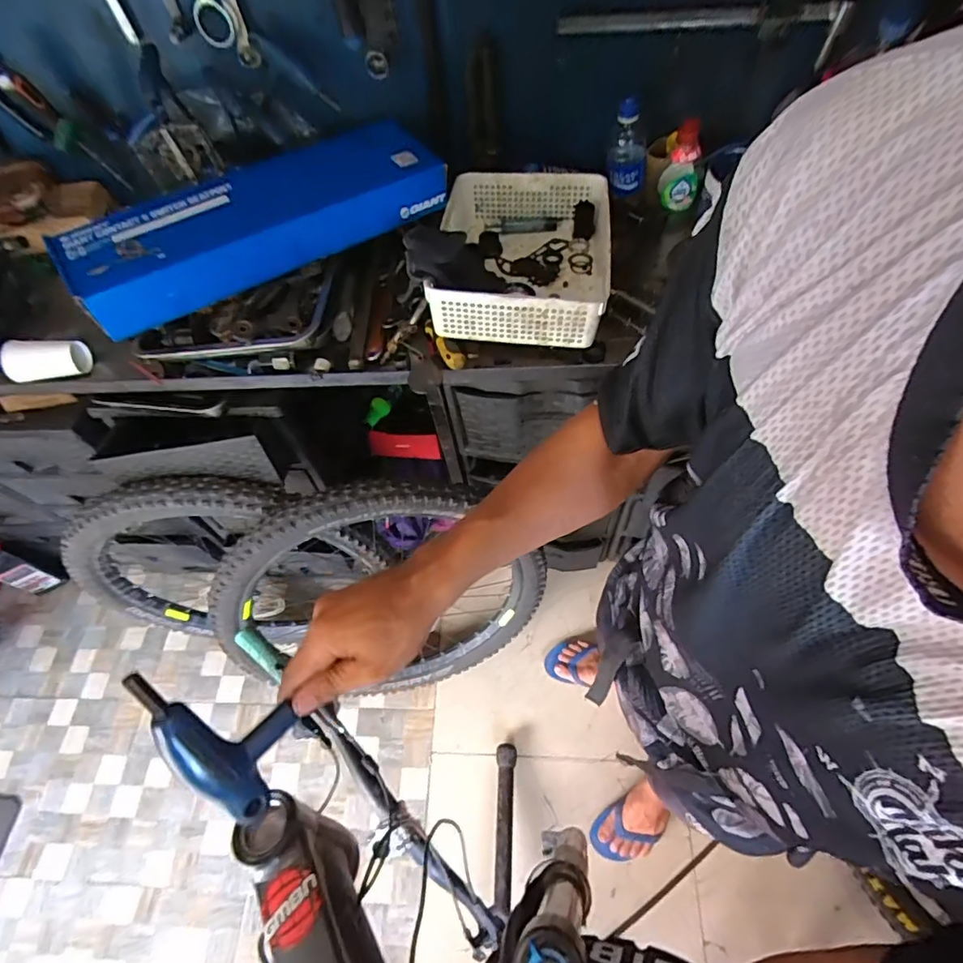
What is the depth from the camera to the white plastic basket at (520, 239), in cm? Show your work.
Edge pixels: (422, 282), (611, 282)
Physical size parallel to the image plane: about 29.1 cm
Size in pixels = 611 - 422 = 189 px
Focal length: about 520 px
Depth = focal length * physical size / size in pixels = 520 * 29.1 / 189 = 80.1 cm
